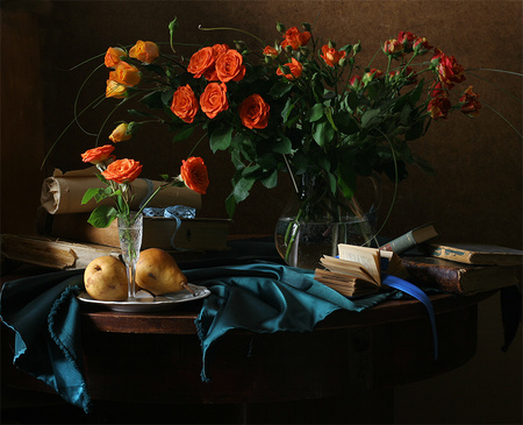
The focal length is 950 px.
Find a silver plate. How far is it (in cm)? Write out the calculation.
Position in the image: (150, 300)
Endpoints: (80, 300), (209, 294)
Size in pixels = √((209 − 80)² + (300 − 294)²) = 129 px
Real size ≈ 20.1 cm
Depth = focal length × real size / size in pixels = 950 × 20.1 / 129 = 148.0 cm
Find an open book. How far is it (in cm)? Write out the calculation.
Position in the image: (358, 269)
Endpoints: (314, 275), (402, 264)
Size in pixels = √((402 − 314)² + (275 − 264)²) = 89 px
Real size ≈ 14.5 cm
Depth = focal length × real size / size in pixels = 950 × 14.5 / 89 = 154.8 cm
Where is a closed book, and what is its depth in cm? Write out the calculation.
Position in the image: (152, 232)
Endpoints: (38, 227), (227, 236)
Size in pixels = √((227 − 38)² + (236 − 227)²) = 189 px
Real size ≈ 37.3 cm
Depth = focal length × real size / size in pixels = 950 × 37.3 / 189 = 187.5 cm
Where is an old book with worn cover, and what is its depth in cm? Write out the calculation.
Position in the image: (458, 275)
Endpoints: (406, 268), (517, 281)
Size in pixels = √((517 − 406)² + (281 − 268)²) = 112 px
Real size ≈ 19.0 cm
Depth = focal length × real size / size in pixels = 950 × 19.0 / 112 = 161.2 cm
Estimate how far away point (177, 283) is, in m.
1.546
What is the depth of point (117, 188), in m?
1.570
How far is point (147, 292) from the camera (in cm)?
155.5
